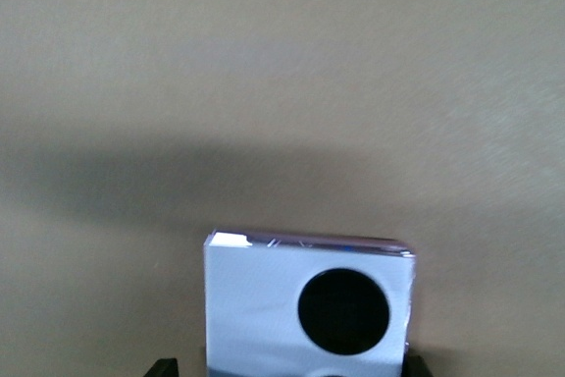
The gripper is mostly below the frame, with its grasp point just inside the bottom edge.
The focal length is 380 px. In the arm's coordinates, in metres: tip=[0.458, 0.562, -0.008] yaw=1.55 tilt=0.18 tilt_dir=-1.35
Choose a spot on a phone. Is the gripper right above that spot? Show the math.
Phone: at (309, 343)
Where the gripper would land: (291, 364)
Error right in the image ≈ 0.013 m
Error up in the image ≈ 0.022 m
Image right, in the arm's axes = (cos(yaw), sin(yaw)) = (cos(1.55), sin(1.55)) = (0.021, 1.000)
Image up, in the arm's axes = (-sin(yaw), cos(yaw)) = (-1.000, 0.021)
Move = error right × image right + error up × image up = 0.013 × (0.021, 1.000) + 0.022 × (-1.000, 0.021) = (-0.022, 0.013) m
Target = tip + move = (0.458, 0.562) + (-0.022, 0.013) = (0.436, 0.575) m
Distance to move = √((-0.022)² + 0.013²) = 0.026 m
Lined up (within 0.02 m)? 0.026 ≥ 0.02, so no
